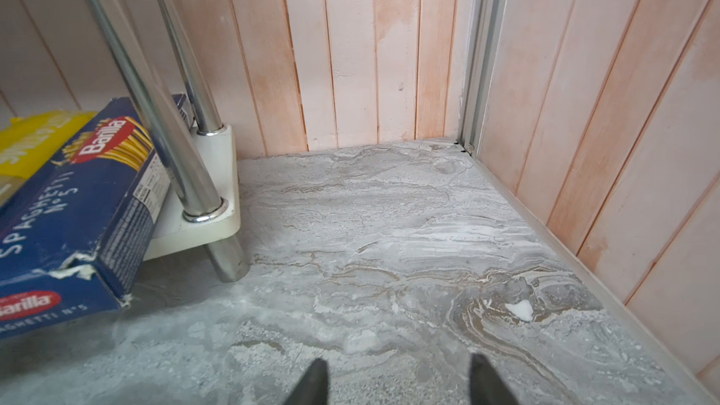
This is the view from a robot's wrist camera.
tool-frame planar TCP move to the yellow bag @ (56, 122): Left: 32 cm; up: 3 cm.
the yellow bag forward offset from the jaw tips along the approach axis: 23 cm.
TCP delta to the narrow Barilla spaghetti box @ (76, 227): Left: 16 cm; up: 1 cm; forward: 7 cm.
